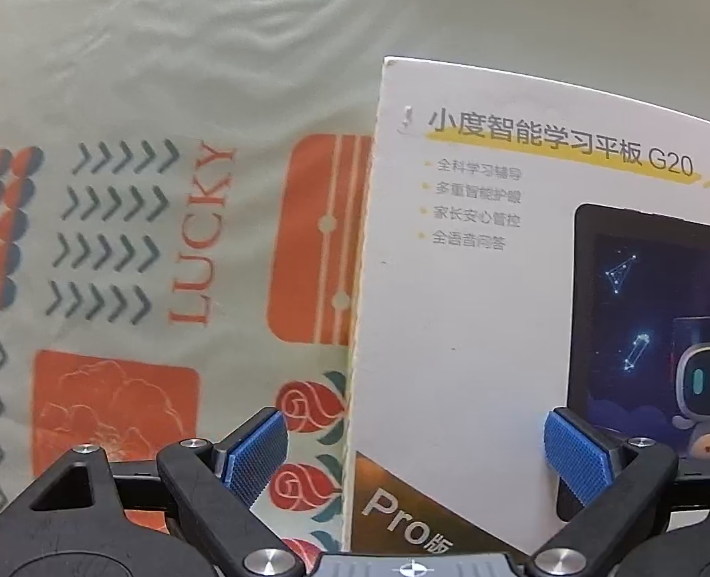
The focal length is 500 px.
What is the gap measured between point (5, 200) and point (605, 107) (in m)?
0.308

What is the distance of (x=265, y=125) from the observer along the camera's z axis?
0.236 metres

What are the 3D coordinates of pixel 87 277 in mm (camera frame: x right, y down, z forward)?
(-137, -6, 229)

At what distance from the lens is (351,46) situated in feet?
0.790

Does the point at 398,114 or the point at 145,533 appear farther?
the point at 398,114

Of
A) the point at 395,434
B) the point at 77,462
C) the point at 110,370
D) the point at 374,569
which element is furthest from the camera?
the point at 110,370

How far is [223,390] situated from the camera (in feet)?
0.725

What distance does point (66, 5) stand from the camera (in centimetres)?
25.2

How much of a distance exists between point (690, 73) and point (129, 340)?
0.355m

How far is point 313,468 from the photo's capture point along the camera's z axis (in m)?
0.216

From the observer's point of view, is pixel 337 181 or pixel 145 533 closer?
pixel 145 533

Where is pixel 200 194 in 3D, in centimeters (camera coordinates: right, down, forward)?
(-7.6, -4.5, 23.2)

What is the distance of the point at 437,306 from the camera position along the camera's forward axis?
15.2 centimetres

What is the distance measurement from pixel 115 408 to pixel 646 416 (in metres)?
0.231

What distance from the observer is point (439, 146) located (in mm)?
159

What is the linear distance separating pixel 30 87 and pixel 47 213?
9.1 cm

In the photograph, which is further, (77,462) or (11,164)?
(11,164)

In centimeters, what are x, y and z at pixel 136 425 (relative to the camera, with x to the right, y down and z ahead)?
(-10.8, 6.5, 22.0)

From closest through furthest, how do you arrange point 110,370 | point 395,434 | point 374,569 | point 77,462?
point 374,569, point 77,462, point 395,434, point 110,370

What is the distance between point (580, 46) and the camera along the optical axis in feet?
0.787

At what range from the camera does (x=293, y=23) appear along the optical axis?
0.243 m

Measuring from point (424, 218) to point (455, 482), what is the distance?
84 mm

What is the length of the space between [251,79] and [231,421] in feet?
0.555
